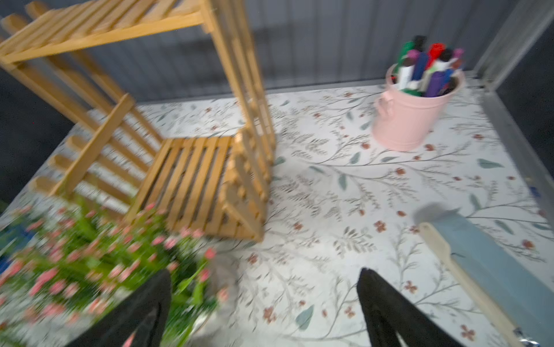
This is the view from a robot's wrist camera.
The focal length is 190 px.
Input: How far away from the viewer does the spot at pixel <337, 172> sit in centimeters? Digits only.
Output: 37.0
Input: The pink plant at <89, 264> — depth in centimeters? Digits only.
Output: 21.3
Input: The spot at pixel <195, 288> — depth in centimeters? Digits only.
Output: 18.4
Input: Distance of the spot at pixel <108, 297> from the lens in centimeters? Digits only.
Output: 18.6
